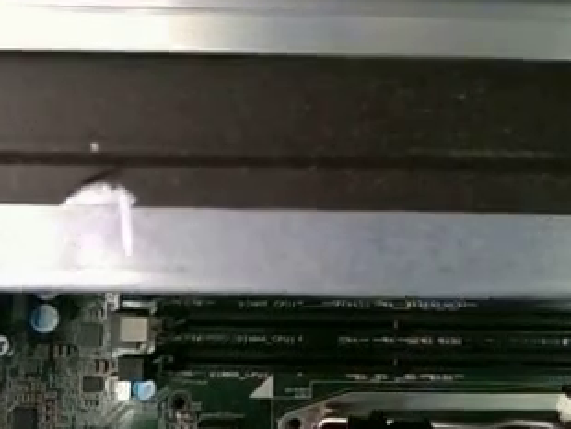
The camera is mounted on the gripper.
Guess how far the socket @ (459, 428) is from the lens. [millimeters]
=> I'd estimate 200 mm.
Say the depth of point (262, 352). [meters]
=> About 0.206 m.
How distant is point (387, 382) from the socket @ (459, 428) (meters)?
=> Somewhere around 0.023 m.
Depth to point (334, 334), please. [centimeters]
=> Close to 20.5 cm.
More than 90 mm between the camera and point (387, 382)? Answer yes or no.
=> Yes.
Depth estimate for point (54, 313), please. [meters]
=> Approximately 0.201 m.
